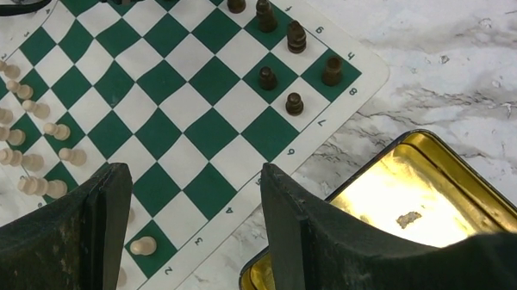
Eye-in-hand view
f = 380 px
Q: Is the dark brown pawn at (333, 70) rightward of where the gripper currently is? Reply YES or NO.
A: YES.
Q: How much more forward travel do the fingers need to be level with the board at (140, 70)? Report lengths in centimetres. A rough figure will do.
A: 20
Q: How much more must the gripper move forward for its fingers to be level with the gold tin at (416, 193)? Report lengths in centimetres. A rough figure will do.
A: 6
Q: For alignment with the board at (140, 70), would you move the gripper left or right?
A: left
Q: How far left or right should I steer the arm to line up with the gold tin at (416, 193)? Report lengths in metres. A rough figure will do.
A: right by 0.17
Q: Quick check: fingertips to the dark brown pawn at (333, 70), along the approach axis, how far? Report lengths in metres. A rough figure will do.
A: 0.14
